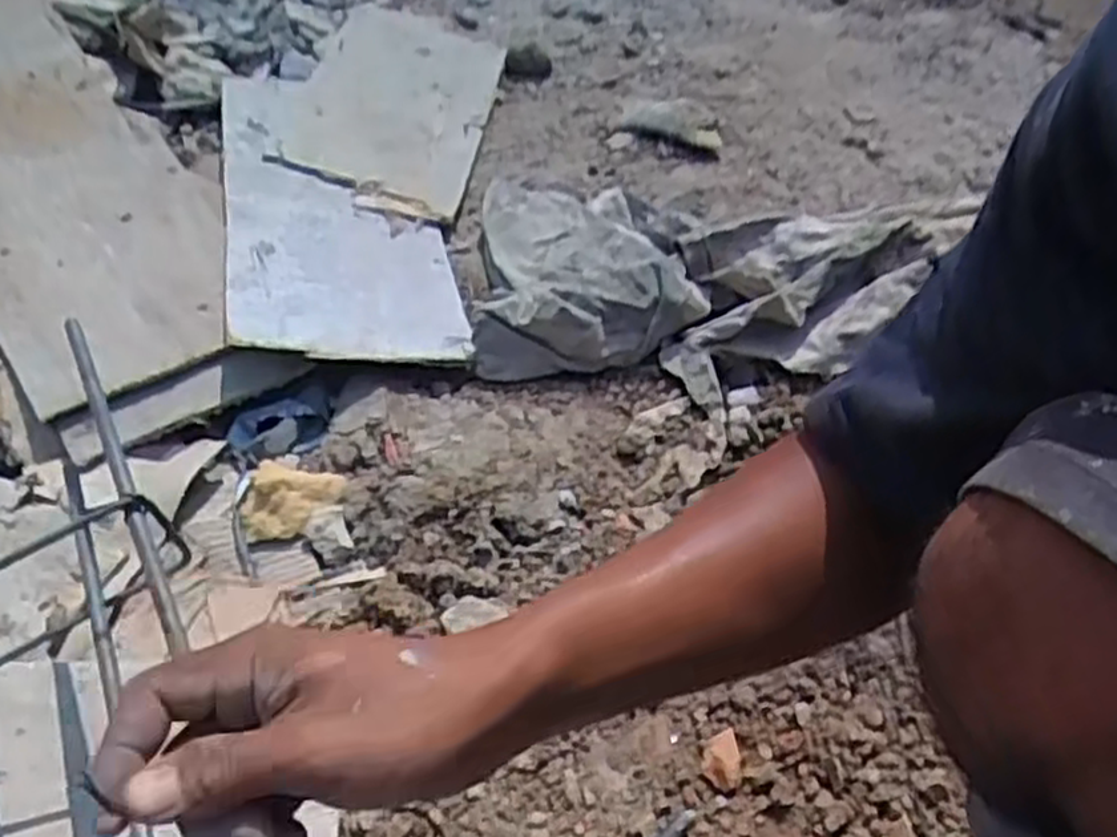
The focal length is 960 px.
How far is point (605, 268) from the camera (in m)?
0.864
